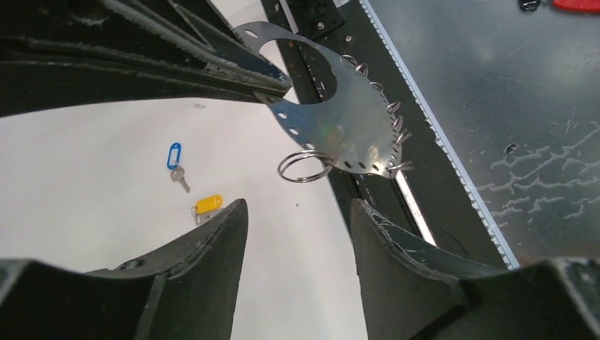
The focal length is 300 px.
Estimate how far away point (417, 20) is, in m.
0.444
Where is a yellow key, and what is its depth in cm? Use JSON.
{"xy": [209, 203], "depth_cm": 47.2}
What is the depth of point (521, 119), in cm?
36.5
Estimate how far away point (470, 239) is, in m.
0.348
